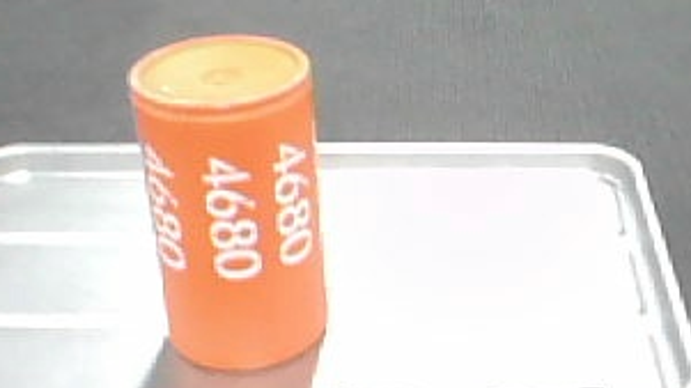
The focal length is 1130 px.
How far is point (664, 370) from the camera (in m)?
0.312
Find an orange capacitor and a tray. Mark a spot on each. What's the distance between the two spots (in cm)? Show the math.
Orange capacitor: at (223, 102), depth ~ 27.8 cm
Tray: at (487, 265), depth ~ 35.8 cm
Gap across the image ~ 8.3 cm
Depth gap = 35.8 - 27.8 = 8.0 cm
Total distance = sqrt(gap across the image**2 + depth gap**2) = sqrt(8.3**2 + 8.0**2) = 11.5 cm
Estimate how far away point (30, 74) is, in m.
0.486
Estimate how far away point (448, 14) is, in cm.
54.8
